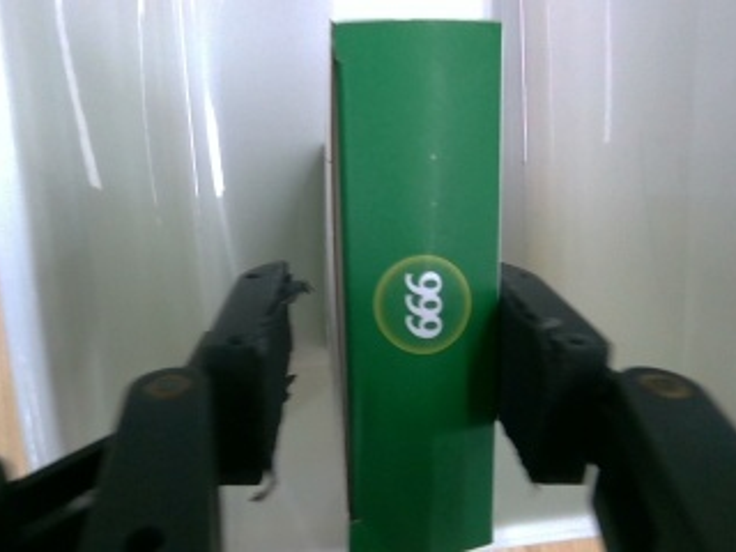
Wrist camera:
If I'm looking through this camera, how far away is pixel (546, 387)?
0.075 m.
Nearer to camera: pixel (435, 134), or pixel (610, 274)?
Pixel (435, 134).
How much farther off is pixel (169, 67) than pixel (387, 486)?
0.117 m.
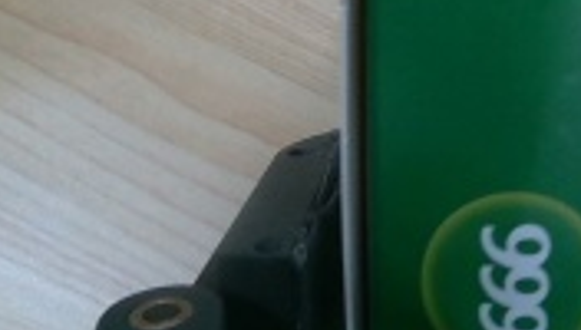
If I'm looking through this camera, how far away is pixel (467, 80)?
0.060 m.
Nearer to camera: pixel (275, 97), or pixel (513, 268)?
Pixel (513, 268).
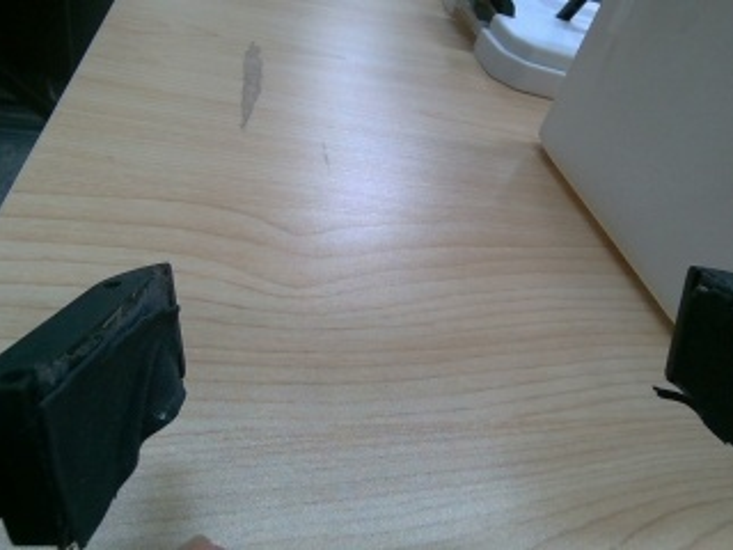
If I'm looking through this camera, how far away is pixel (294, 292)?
0.156 m.
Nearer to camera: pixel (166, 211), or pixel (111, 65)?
Pixel (166, 211).
